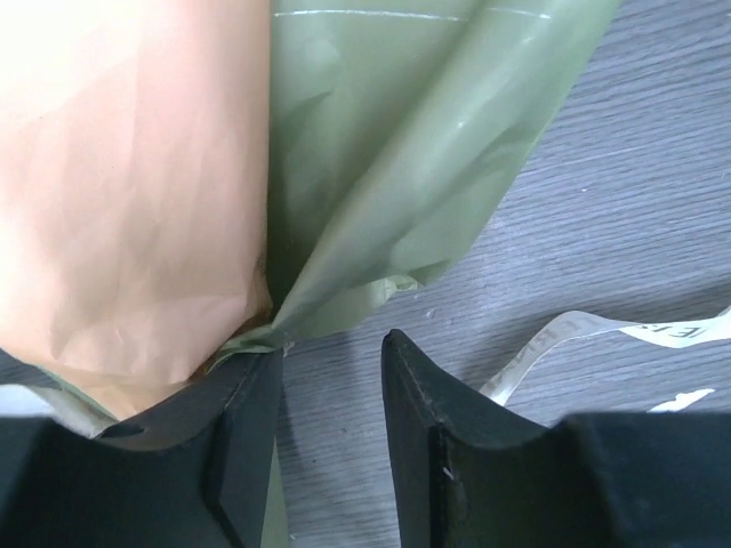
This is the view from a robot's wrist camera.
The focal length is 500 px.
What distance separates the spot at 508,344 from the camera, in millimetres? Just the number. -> 199
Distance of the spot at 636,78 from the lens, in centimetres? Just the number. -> 18.5
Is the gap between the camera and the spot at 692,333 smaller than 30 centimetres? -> yes
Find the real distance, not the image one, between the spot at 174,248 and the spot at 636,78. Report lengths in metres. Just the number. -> 0.173
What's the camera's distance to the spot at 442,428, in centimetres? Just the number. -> 7.4
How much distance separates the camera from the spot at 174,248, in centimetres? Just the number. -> 11.1
